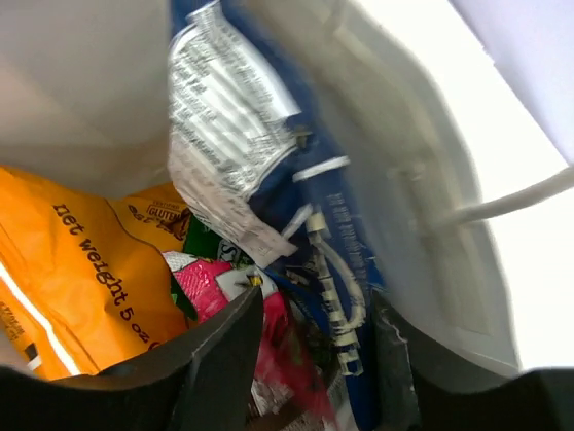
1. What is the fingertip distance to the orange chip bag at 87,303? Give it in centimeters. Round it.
roughly 8 cm
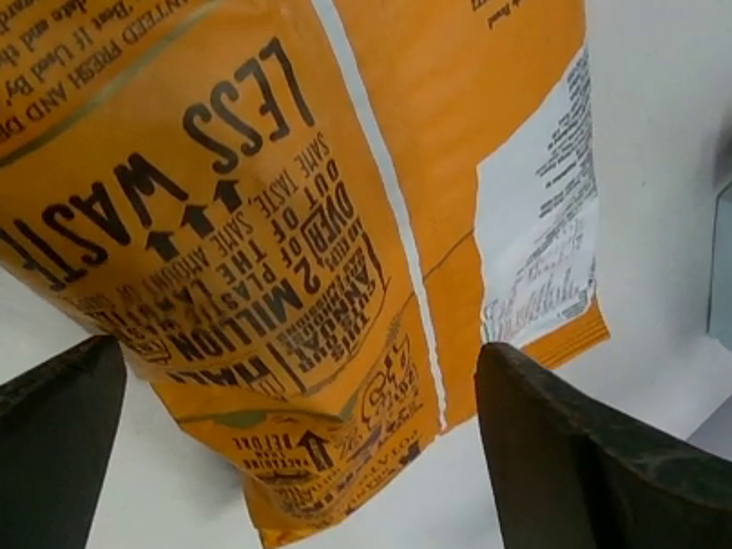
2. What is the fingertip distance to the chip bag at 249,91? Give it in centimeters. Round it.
roughly 6 cm
